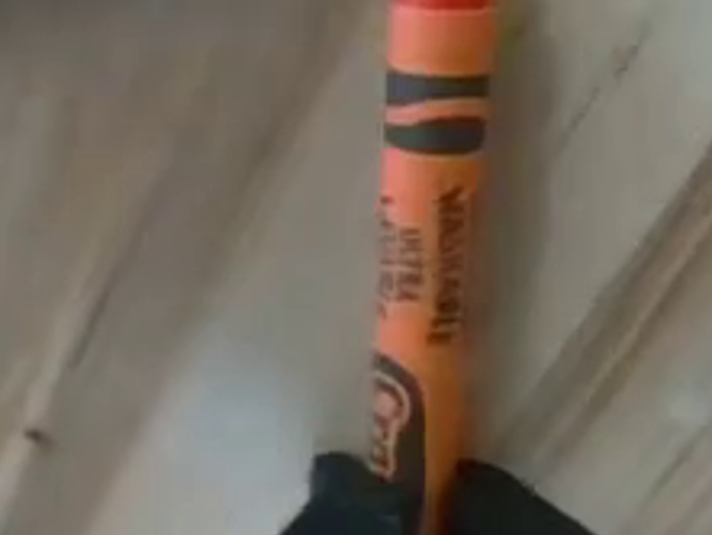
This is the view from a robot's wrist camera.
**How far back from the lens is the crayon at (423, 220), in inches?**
3.4 inches.

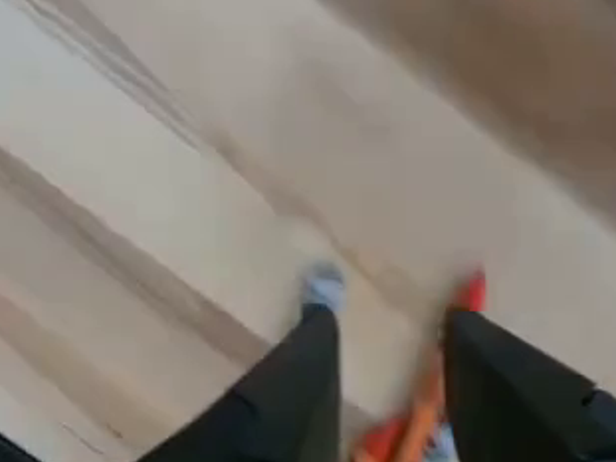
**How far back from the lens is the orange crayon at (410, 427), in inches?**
7.5 inches.

